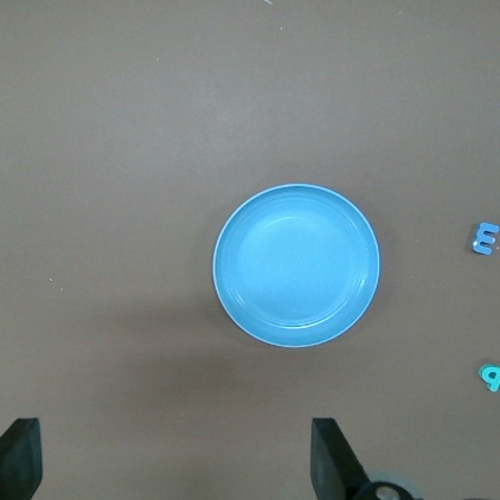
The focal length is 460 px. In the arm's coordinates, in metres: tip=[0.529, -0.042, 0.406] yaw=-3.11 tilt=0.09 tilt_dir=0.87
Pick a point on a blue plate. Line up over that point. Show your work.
Blue plate: at (295, 256)
Going straight down, the gripper lands at: (217, 256)
Offset right in the image ≈ 0.094 m
Offset up in the image ≈ -0.005 m
Image right, in the arm's axes = (cos(yaw), sin(yaw)) = (cos(-3.11), sin(-3.11)) = (-1.000, -0.032)
Image up, in the arm's axes = (-sin(yaw), cos(yaw)) = (0.032, -1.000)
Move = offset right * image right + offset up * image up = 0.094 * (-1.000, -0.032) + (-0.005) * (0.032, -1.000) = (-0.094, 0.002) m
Target = tip + move = (0.529, -0.042) + (-0.094, 0.002) = (0.435, -0.040) m
Distance to move = sqrt((-0.094)^2 + 0.002^2) = 0.094 m
Lined up before moving (within 0.02 m)? 0.094 >= 0.02, so no
